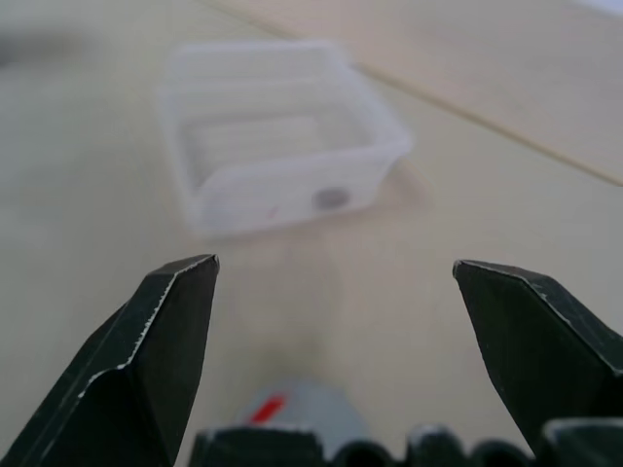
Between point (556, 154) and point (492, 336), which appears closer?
point (492, 336)

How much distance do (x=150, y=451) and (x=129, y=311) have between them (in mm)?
24

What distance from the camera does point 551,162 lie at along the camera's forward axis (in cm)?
27.1

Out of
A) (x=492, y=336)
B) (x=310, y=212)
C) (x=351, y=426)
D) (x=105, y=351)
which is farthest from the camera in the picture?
(x=310, y=212)

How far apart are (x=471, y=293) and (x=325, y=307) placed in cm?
8.3

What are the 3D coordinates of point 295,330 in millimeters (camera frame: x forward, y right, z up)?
(158, -4, -41)

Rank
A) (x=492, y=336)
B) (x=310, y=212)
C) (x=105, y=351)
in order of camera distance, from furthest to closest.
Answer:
1. (x=310, y=212)
2. (x=492, y=336)
3. (x=105, y=351)

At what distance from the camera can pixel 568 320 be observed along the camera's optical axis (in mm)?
64

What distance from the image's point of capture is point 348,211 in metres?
0.210

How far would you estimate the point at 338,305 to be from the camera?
0.170 meters

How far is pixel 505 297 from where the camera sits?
0.079m

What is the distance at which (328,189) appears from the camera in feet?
0.711

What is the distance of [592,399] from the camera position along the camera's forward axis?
0.059m

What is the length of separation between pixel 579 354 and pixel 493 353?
2.5 cm

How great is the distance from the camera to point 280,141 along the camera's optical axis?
9.55 inches

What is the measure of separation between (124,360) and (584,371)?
2.83 inches

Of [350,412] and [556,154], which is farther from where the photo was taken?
[556,154]

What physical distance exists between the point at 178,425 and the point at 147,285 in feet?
0.089

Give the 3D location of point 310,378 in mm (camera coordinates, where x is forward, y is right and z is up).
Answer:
(145, 2, -56)

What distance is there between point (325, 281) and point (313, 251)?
0.018m

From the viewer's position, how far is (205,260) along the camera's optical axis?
9.4 centimetres

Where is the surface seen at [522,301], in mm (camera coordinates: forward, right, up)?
(74, 42, -14)

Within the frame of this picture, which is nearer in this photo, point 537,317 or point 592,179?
point 537,317
